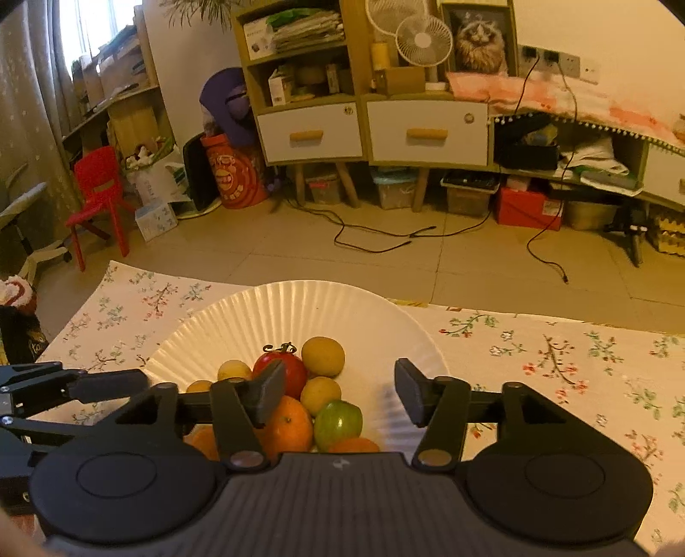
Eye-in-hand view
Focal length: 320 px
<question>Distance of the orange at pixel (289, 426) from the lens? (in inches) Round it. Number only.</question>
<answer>6</answer>
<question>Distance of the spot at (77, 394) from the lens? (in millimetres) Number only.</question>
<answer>134</answer>
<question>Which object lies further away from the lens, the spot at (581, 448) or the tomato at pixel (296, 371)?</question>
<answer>tomato at pixel (296, 371)</answer>
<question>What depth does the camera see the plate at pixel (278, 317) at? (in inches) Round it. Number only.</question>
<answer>9</answer>
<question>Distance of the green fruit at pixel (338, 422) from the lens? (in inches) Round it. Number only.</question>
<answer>6</answer>
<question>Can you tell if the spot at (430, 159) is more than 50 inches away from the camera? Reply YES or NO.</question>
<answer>NO.</answer>
